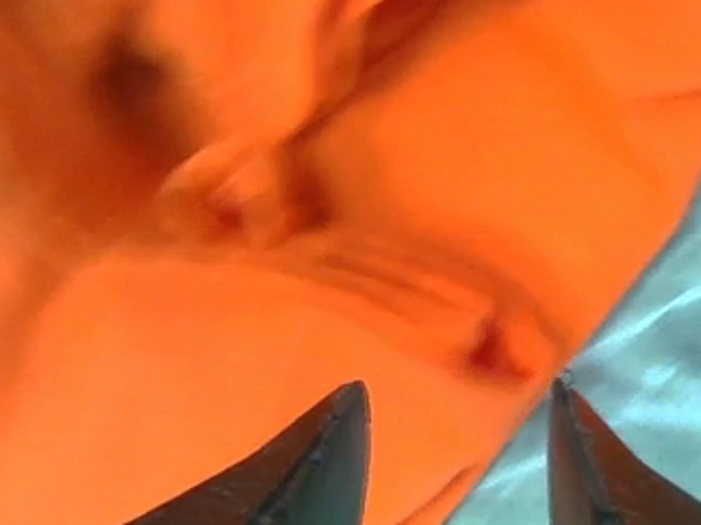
Q: Which one is more distant from the lens: pixel x=94, y=113 or pixel x=480, y=35? Tell me briefly.
A: Pixel x=94, y=113 is further.
Q: Which one is more distant from the lens: pixel x=270, y=235 or pixel x=606, y=46? Tell me briefly.
A: Pixel x=270, y=235 is further.
Q: Quick one: depth of pixel x=465, y=367? Round it. Tell me briefly.
A: 20 cm or so.
Q: Tell me if pixel x=626, y=198 is beyond 40 cm from the camera. Return a boolean.
A: false
Q: What's the spatial distance between pixel x=270, y=235 and pixel x=606, y=46? Round it. Tell me briefly.
A: Best guess: 9 cm.
Q: Let me check the distance from pixel x=448, y=92 to pixel x=626, y=198. Round it. Tell me briefly.
A: Around 5 cm.
Q: How far apart, point to point, are pixel x=94, y=113 and pixel x=465, y=367? Round it. Tell me briefly.
A: Approximately 11 cm.
Q: What's the camera depth reading for pixel x=448, y=92? Round it. Tell me briefly.
A: 19 cm.
